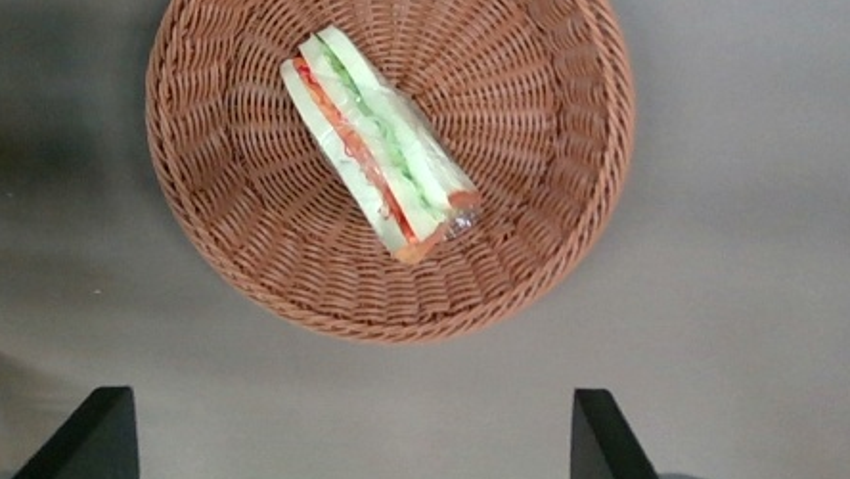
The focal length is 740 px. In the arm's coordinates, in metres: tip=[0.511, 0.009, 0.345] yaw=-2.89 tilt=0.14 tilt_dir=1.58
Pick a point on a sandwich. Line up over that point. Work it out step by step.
Sandwich: at (412, 190)
Spot straight below the gripper: (406, 108)
Gap right in the image ≈ 0.005 m
Gap up in the image ≈ -0.034 m
Image right, in the arm's axes = (cos(yaw), sin(yaw)) = (cos(-2.89), sin(-2.89)) = (-0.969, -0.249)
Image up, in the arm's axes = (-sin(yaw), cos(yaw)) = (0.249, -0.969)
Move = gap right × image right + gap up × image up = 0.005 × (-0.969, -0.249) + (-0.034) × (0.249, -0.969) = (-0.013, 0.032) m
Target = tip + move = (0.511, 0.009) + (-0.013, 0.032) = (0.498, 0.041) m
Distance to move = √((-0.013)² + 0.032²) = 0.035 m
Lined up to begin with (within 0.02 m)? 0.035 ≥ 0.02, so no
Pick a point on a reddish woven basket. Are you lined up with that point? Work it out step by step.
Reddish woven basket: at (468, 2)
Spot straight below the gripper: (406, 108)
Gap right in the image ≈ 0.037 m
Gap up in the image ≈ 0.055 m
Image right, in the arm's axes = (cos(yaw), sin(yaw)) = (cos(-2.89), sin(-2.89)) = (-0.969, -0.249)
Image up, in the arm's axes = (-sin(yaw), cos(yaw)) = (0.249, -0.969)
Move = gap right × image right + gap up × image up = 0.037 × (-0.969, -0.249) + 0.055 × (0.249, -0.969) = (-0.022, -0.063) m
Target = tip + move = (0.511, 0.009) + (-0.022, -0.063) = (0.489, -0.054) m
Distance to move = √((-0.022)² + (-0.063)²) = 0.067 m
Lined up (within 0.02 m)? 0.067 ≥ 0.02, so no
